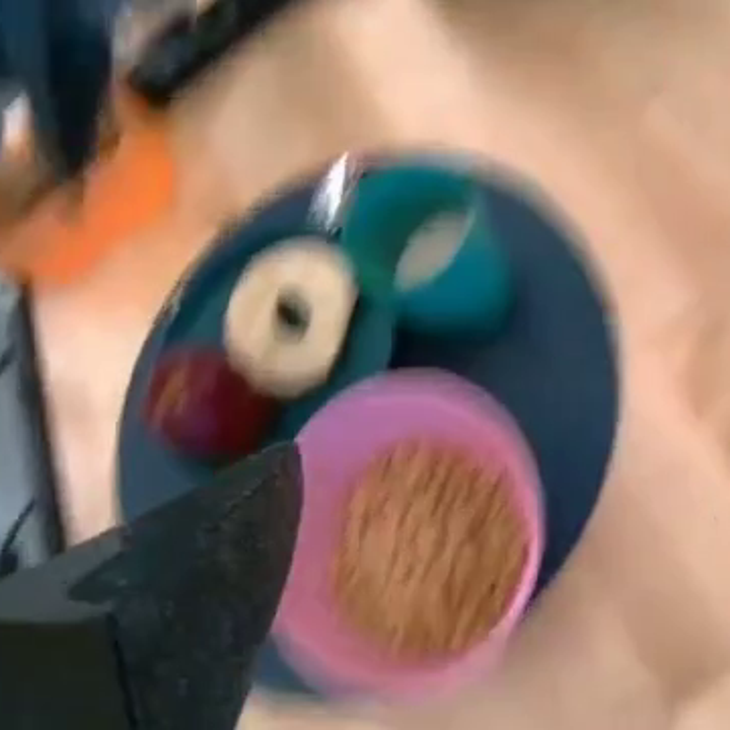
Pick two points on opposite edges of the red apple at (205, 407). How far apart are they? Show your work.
True size ≈ 5.9 cm
Endpoints: (175, 448), (233, 371)
Size in the image = √((233 - 175)² + (448 - 371)²) = 96 px
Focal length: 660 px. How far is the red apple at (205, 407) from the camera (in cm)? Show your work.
Depth = focal length · true size / size in the image = 660 · 5.9 / 96 = 40.6 cm
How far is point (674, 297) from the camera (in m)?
0.385
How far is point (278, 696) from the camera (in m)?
0.387
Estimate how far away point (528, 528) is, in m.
0.326
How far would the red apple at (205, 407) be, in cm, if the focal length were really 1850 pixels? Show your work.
Depth = focal length · true size / size in the image = 1850 · 5.9 / 96 = 113.7 cm
